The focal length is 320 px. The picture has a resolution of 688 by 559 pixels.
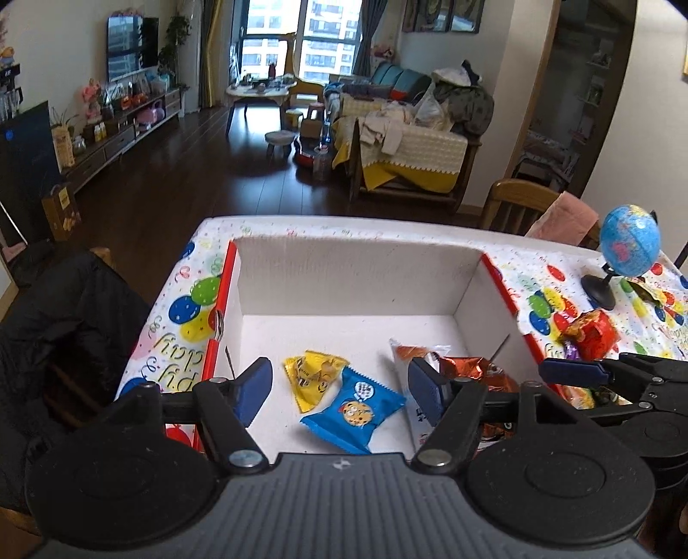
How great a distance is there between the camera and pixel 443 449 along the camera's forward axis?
2.45 inches

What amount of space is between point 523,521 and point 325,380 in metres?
0.26

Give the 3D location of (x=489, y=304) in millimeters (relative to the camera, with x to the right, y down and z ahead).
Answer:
(162, 19, 325)

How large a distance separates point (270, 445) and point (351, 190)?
1983mm

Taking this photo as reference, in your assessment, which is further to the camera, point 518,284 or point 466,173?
point 466,173

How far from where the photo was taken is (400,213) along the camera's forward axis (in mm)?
2015

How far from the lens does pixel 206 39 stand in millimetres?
3057

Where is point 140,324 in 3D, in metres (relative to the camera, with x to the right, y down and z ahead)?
(-0.330, 0.063, 0.456)

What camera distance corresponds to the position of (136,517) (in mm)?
36

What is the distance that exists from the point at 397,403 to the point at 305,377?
90mm

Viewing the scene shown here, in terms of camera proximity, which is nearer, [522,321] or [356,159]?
[522,321]

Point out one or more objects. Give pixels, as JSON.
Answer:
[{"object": "white-and-orange wrapper", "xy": [409, 357]}]

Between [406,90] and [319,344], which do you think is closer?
[319,344]

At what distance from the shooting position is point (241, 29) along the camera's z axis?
3.31 metres

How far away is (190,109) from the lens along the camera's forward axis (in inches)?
138.91

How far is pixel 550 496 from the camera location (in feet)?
0.13

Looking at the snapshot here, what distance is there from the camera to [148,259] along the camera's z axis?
56.91 inches

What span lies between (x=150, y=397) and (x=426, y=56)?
3542mm
